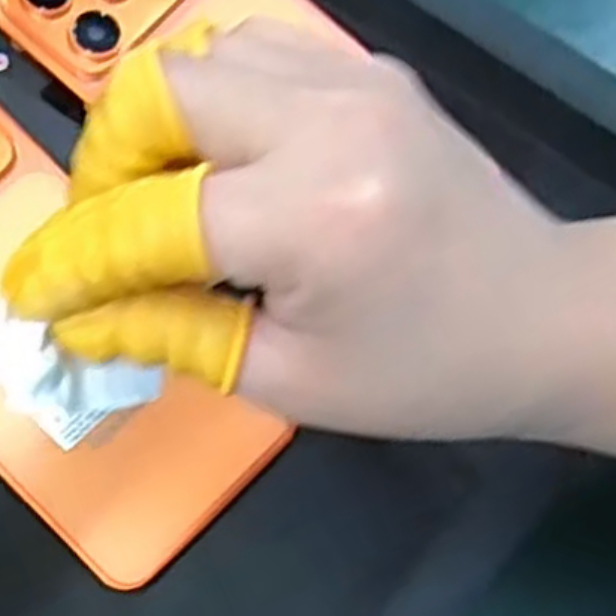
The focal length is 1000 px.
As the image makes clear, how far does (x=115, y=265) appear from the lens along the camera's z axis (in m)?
0.180

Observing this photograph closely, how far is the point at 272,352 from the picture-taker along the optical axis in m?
0.198

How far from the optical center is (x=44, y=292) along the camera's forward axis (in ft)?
0.614

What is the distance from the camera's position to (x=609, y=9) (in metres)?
0.393

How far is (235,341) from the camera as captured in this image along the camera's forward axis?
0.648 ft

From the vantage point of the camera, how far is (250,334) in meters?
0.198

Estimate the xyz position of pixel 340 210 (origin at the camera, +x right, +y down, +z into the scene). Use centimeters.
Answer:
(0.5, -1.6, 17.1)

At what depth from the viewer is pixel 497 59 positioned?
0.344 metres

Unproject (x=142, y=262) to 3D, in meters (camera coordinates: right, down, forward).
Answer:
(-0.030, -0.008, 0.179)

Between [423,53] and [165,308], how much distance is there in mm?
191

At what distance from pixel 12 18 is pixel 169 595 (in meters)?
0.183

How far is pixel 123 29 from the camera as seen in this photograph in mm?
318

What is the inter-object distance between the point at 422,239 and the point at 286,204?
2.5 cm

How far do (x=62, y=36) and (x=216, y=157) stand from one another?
15.6 cm

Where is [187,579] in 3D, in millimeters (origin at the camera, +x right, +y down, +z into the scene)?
(-36, 80, 289)

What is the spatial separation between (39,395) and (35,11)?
16.5cm

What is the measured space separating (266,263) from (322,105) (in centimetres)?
3.1

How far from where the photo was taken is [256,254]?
0.174m
